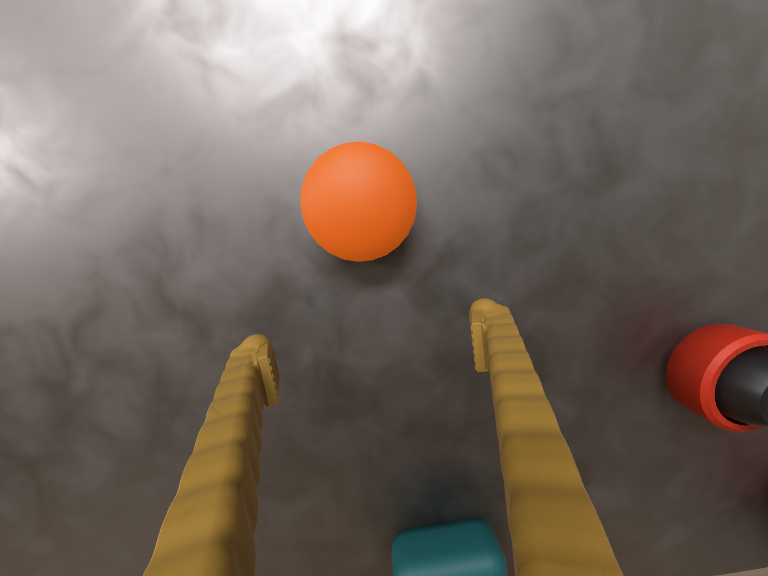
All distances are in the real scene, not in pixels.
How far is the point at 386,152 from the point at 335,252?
0.085 m

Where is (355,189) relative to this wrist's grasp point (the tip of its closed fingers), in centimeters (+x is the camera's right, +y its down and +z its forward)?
(-1.3, -11.2, -0.1)

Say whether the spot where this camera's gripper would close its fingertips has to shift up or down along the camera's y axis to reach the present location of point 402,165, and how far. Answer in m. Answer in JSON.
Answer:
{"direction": "up", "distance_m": 0.133}

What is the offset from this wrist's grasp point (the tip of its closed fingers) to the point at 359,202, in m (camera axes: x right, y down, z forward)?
(-0.011, -0.103, 0.001)

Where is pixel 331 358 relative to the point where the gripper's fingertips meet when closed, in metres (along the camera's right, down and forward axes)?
(-0.044, 0.029, 0.073)

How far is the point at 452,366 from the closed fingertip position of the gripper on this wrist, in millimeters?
116

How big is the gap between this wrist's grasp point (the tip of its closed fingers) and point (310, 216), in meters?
0.106

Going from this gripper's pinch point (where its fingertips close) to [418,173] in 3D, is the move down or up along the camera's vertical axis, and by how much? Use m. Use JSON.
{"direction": "up", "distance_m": 0.142}

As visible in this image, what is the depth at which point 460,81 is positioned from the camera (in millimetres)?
265

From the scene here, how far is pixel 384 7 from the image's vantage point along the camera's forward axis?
25.3 centimetres

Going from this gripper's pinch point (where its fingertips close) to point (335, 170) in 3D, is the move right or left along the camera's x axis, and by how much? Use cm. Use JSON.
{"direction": "left", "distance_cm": 2.8}

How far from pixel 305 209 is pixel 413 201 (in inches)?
3.26

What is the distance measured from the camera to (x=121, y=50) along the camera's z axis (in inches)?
9.91

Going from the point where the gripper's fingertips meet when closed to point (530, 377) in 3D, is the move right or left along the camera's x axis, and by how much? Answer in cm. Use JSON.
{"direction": "right", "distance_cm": 6.5}

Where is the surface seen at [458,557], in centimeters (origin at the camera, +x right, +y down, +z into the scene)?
(7.0, 25.3, 29.3)

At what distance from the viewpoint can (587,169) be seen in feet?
0.924

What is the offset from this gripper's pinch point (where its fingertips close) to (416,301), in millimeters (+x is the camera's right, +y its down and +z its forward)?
(39, -27, 67)

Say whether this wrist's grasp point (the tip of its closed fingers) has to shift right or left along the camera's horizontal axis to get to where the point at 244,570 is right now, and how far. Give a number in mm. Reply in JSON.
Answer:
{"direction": "left", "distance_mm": 29}

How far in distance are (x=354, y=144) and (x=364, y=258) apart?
85mm

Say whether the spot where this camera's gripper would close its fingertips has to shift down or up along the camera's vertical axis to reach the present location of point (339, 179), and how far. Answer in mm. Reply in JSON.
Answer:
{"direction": "up", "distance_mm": 119}
